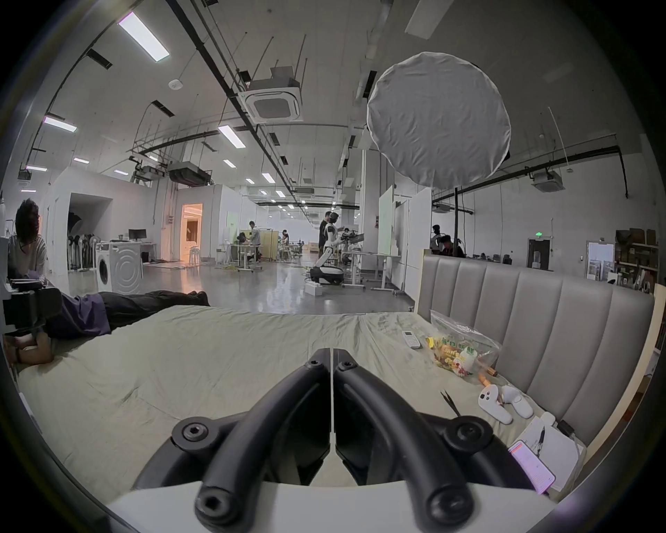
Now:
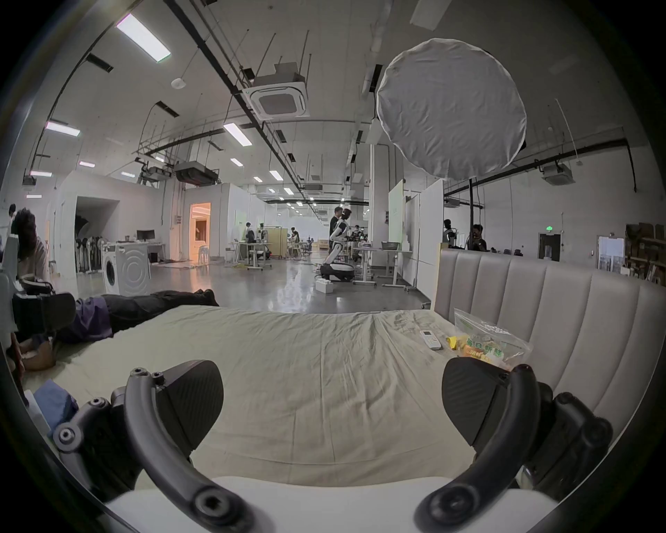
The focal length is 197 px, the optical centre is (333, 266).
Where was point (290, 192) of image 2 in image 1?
[282, 195]
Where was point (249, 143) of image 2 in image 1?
[242, 145]
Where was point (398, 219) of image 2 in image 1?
[388, 223]
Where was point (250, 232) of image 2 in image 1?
[241, 234]
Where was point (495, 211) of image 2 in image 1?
[485, 217]
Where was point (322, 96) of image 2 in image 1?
[316, 100]
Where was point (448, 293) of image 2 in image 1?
[430, 296]
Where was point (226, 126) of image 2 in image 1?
[220, 128]
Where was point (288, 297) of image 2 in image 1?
[278, 299]
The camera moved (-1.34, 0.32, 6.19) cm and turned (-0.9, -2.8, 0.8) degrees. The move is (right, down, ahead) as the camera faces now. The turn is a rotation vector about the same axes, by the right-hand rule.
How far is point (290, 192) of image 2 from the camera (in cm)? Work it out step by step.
Match in image 1: (282, 195)
Lens distortion: small
Without the rotation = (282, 195) rotated by (0.9, 2.8, -0.8) degrees = (291, 193)
Disparity in x = 291 - 290 = 1 px, too small to triangulate
Depth by eye ~ 726.9 cm
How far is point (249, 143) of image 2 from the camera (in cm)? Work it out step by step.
Match in image 1: (242, 145)
Lens distortion: too large to triangulate
Depth by eye ~ 415.6 cm
